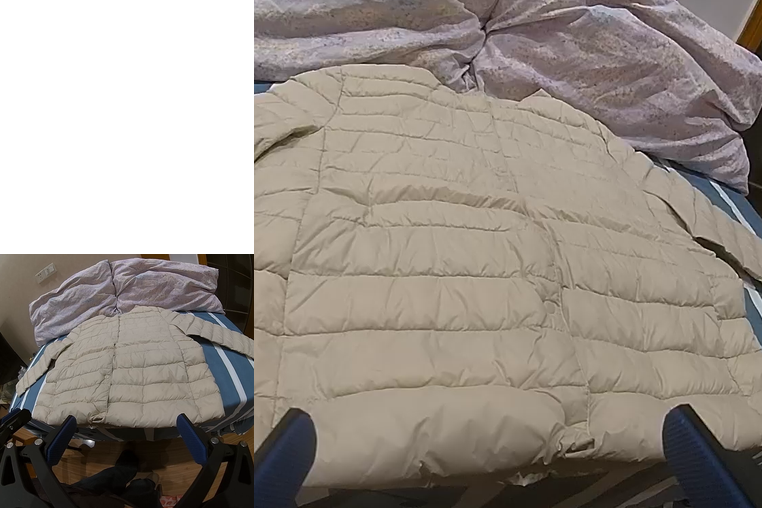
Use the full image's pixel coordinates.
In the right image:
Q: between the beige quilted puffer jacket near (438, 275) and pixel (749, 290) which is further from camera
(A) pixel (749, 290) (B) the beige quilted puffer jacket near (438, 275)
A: (A)
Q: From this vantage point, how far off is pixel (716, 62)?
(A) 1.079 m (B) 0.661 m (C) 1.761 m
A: (B)
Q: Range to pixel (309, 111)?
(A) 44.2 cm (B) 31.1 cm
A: (A)
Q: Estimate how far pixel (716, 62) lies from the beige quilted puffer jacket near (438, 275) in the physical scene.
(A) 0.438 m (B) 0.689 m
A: (B)
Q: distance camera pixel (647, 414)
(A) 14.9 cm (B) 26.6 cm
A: (B)
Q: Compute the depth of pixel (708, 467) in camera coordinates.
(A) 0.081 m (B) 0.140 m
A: (A)
